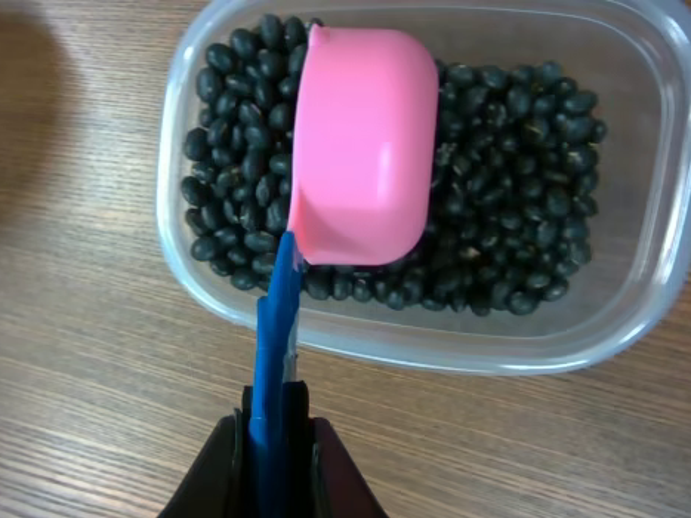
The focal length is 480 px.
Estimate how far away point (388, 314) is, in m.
0.179
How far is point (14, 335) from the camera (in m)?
0.273
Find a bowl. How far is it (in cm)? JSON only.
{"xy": [659, 64], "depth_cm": 13.2}
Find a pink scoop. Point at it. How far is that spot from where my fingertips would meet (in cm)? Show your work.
Where the fingertips would meet: at (276, 442), depth ≈ 9.5 cm
Pink scoop: at (366, 110), depth ≈ 12.6 cm
Forward = object depth − fingertip depth = 12.6 − 9.5 = 3.1 cm
Right of the fingertips ≈ 2.4 cm
Down from the fingertips ≈ -7.6 cm
Total distance = √(forward² + right² + down²) = √(3.1² + 2.4² + (-7.6)²) = 8.6 cm
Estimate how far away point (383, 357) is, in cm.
15.3
